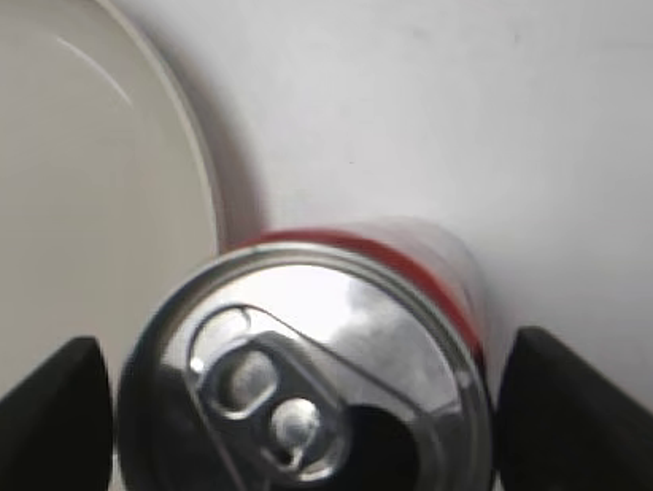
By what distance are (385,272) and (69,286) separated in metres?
0.187

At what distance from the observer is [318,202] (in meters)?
0.252

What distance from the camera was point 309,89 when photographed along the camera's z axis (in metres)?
0.251

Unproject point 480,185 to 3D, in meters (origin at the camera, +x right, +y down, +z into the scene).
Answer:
(0.048, -0.019, 0.242)

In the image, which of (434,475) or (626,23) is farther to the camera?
(626,23)

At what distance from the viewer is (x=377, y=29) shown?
0.246m

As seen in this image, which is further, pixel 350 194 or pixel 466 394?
pixel 350 194

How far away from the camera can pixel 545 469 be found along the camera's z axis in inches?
4.04

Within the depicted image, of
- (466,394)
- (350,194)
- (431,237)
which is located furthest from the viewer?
(350,194)

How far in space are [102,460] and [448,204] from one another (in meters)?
0.153

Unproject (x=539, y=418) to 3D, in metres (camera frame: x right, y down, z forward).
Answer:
(0.028, 0.023, 0.104)

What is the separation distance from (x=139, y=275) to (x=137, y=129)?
0.049 metres

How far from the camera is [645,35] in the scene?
231 mm

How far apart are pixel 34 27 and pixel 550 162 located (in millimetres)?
175

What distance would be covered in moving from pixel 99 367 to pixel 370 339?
0.135 ft

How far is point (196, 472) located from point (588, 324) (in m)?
0.160

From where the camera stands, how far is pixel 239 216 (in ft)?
0.844

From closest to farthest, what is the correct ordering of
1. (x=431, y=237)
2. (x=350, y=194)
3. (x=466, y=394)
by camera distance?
(x=466, y=394) → (x=431, y=237) → (x=350, y=194)

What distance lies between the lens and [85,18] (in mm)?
252

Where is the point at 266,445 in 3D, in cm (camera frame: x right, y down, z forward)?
(-0.8, 2.7, 10.7)

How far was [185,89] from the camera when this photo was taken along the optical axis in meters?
0.259

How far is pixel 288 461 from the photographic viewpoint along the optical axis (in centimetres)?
10.7

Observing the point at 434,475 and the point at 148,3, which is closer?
the point at 434,475
